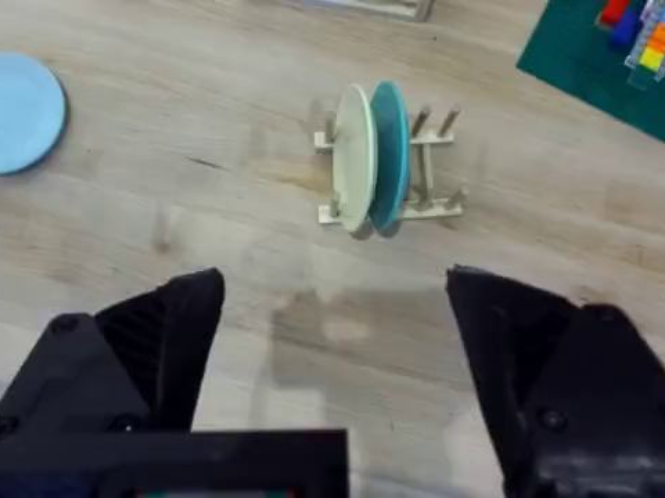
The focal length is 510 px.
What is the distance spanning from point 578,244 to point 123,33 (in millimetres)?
463

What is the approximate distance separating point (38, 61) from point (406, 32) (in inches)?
13.53

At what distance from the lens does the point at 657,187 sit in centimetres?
47.1

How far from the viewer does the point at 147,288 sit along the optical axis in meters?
0.439

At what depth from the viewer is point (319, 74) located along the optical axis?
47.3 centimetres

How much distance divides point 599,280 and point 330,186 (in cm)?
25.6

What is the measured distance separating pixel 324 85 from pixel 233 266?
0.189 meters

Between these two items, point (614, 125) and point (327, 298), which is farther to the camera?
point (614, 125)

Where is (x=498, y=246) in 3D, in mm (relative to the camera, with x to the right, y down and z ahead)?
(149, -2, 458)

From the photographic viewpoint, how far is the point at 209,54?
1.548 ft

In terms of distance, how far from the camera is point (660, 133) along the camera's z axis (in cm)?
47.7

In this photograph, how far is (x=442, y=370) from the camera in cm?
44.1

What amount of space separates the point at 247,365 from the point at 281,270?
0.285 ft

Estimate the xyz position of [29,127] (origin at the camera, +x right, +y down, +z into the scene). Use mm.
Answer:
(-270, -108, 450)

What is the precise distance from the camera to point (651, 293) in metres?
0.457

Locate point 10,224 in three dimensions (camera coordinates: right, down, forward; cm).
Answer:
(-28.3, -2.1, 44.4)

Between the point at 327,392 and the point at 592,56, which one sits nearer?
the point at 327,392

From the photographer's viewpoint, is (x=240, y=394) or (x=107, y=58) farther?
(x=107, y=58)

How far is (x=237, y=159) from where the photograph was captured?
459mm

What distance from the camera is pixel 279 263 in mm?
448

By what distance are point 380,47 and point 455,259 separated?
0.213 metres
